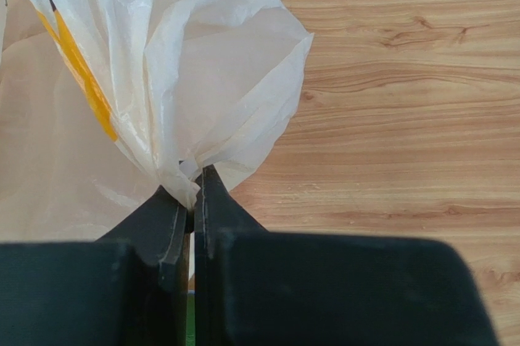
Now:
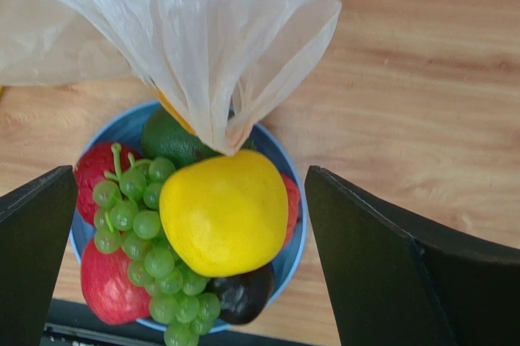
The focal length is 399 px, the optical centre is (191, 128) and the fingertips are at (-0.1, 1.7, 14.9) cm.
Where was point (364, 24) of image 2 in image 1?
[324, 191]
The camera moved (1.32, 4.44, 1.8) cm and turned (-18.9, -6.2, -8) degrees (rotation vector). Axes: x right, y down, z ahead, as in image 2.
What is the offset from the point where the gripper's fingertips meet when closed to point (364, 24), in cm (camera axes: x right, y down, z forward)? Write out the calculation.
Match in image 1: (324, 191)
Lens distortion: small
Corrected for the turn = (324, 191) rotated by (18.9, 6.2, 8) degrees = (372, 80)
Disparity in y = 80 - 24 = 56 px
Pixels from centre = 80 - 128 = -48 px
Depth = (focal length * move down - pixels from centre * move ahead) / disparity = (399 * 4.44 - (-48) * 1.8) / 56 = (1771.56 - (-86.4)) / 56 = 1857.96 / 56 = 33.2 cm
Right of the camera = (x - centre x) * depth / focal length = (364 - 191) * 33.2 / 399 = 14.4 cm
Down from the camera = (y - centre y) * depth / focal length = (24 - 128) * 33.2 / 399 = -8.7 cm
Offset = (right, down, depth) - fingertips = (14.4, -8.7, 33.2) - (-0.1, 1.7, 14.9) = (14.5, -10.4, 18.3) cm
Is that point where the fingertips would close? no
